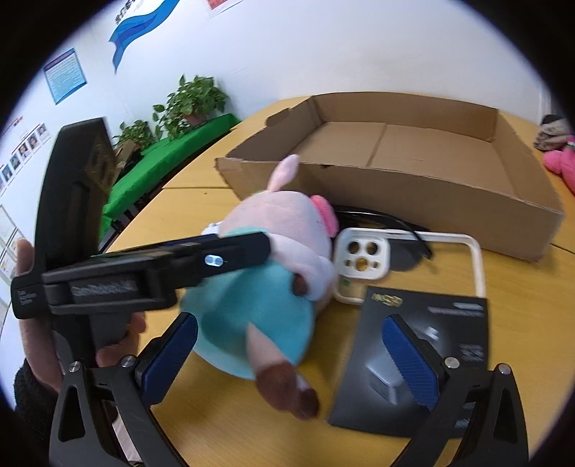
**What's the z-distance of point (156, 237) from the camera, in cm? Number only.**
36.1

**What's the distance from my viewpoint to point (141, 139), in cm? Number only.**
159.2

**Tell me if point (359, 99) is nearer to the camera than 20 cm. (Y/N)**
N.

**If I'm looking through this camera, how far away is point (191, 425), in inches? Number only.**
5.4

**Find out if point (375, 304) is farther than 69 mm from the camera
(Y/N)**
Y.

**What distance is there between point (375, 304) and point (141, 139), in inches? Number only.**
92.5

